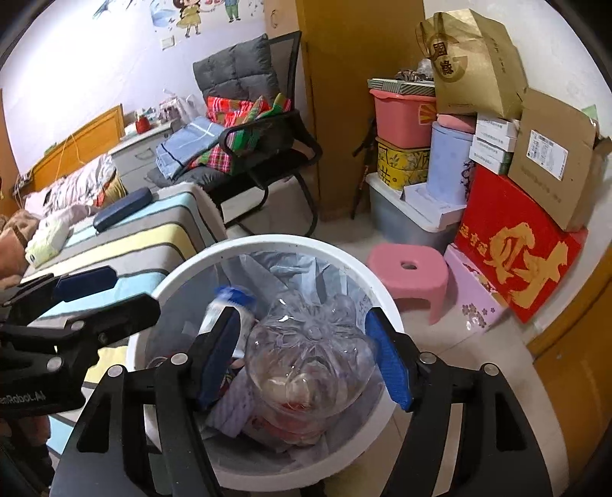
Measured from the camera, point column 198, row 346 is 8 cm away.
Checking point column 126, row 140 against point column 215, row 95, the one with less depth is point column 215, row 95.
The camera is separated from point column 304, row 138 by 73 cm.
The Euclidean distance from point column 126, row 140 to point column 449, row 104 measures 148 cm.
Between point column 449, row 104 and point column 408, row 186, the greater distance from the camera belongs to point column 408, row 186.
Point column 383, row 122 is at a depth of 73 cm.
